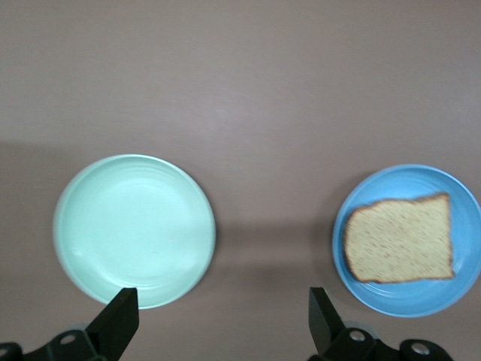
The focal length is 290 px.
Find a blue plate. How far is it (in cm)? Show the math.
Pixel: (418, 298)
Opposite edges: (406, 165), (406, 317)
Size in the image = 317 - 165 = 152 px
Actual size ≈ 19.9 cm
Depth = focal length * actual size / size in the image = 290 * 19.9 / 152 = 38.0 cm
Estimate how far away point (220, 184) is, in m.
0.388
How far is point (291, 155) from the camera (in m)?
0.386
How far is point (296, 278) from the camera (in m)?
0.398
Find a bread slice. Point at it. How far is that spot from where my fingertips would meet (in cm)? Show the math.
Where the fingertips would meet: pixel (224, 293), depth ≈ 16.4 cm
Bread slice: pixel (396, 238), depth ≈ 37.9 cm
Ahead = object depth - fingertip depth = 37.9 - 16.4 = 21.5 cm
Right of the fingertips ≈ 21.1 cm
Down from the fingertips ≈ 1.0 cm
Distance = sqrt(ahead^2 + right^2 + down^2) = sqrt(21.5^2 + 21.1^2 + 1.0^2) = 30.1 cm
